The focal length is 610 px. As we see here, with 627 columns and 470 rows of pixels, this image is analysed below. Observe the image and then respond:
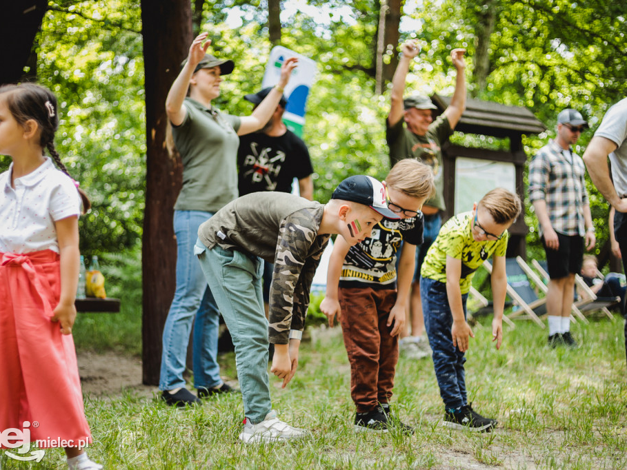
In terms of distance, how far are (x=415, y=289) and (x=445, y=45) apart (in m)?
13.0

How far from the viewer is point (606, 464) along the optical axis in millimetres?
2795

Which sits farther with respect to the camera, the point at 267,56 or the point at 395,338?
the point at 267,56

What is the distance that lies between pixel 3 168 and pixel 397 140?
4.12 metres

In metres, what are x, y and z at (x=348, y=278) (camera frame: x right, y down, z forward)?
(0.19, 0.24, 3.34)

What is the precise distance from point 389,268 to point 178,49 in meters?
2.53

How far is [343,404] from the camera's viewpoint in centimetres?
381

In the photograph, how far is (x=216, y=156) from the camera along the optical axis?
3.94 metres

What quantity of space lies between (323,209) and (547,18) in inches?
187

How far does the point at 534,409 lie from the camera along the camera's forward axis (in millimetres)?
3538

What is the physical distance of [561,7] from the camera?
19.0 ft

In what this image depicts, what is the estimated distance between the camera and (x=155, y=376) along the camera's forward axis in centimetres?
455

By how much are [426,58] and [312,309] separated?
12.7 meters

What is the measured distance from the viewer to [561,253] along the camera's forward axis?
218 inches

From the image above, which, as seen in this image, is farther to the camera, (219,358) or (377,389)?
(219,358)

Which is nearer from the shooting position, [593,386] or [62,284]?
[62,284]

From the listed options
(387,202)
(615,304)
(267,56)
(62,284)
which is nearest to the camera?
(62,284)

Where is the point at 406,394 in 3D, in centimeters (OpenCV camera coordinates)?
(61, 104, 394)

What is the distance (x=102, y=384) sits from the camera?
4.61 metres

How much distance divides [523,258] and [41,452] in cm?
691

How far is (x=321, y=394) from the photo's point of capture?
417 cm

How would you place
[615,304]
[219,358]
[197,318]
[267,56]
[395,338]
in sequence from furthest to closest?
[267,56] → [615,304] → [219,358] → [197,318] → [395,338]

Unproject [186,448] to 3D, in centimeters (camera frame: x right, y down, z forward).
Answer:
(-58, 98, 281)
